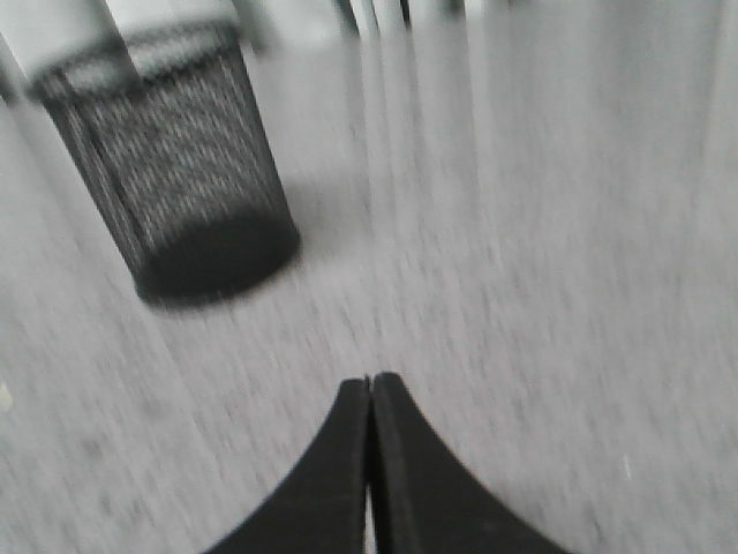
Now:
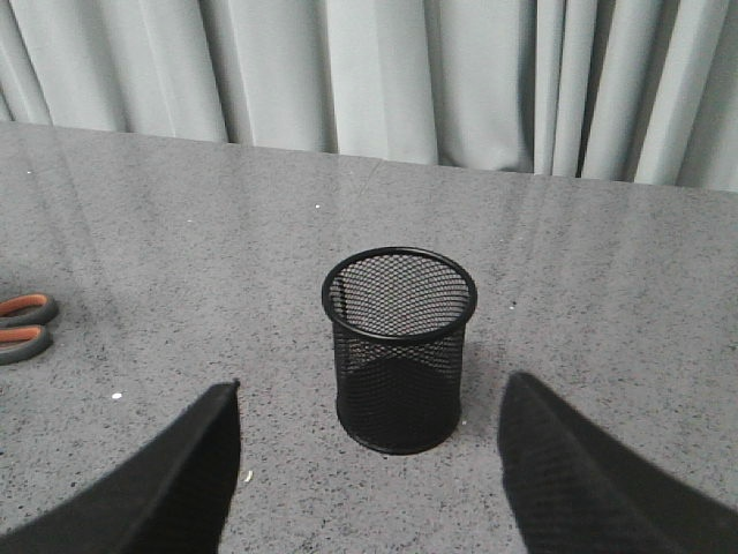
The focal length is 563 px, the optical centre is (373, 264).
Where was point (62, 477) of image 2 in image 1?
out of view
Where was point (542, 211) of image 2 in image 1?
[375, 60]
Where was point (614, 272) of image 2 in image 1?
[460, 81]
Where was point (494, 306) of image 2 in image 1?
[331, 141]
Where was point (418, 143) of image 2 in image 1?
hidden
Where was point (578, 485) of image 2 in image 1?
on the gripper
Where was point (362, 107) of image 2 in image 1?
[147, 11]
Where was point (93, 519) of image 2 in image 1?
on the gripper
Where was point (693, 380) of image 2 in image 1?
[565, 132]
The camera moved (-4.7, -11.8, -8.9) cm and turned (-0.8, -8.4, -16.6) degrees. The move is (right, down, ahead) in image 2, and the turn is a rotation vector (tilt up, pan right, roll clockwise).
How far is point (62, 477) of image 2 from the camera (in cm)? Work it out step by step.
Same point in image 1: out of view, so can't triangulate
Estimated depth ≈ 33.3 cm
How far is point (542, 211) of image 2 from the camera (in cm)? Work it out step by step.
Same point in image 1: (375, 60)
Lens distortion: small
Corrected for the turn = (375, 60) rotated by (0.8, 8.4, 16.6) degrees = (518, 69)
Shift in y = 69 - 211 = -142 px
Pixels from centre = 69 - 264 = -195 px
Depth = (focal length · move down - pixels from centre · move ahead) / shift = (563 · (-11.8) - (-195) · (-8.9)) / (-142) = (-6643.4 - 1735.5) / (-142) = -8378.9 / (-142) = 59.0 cm
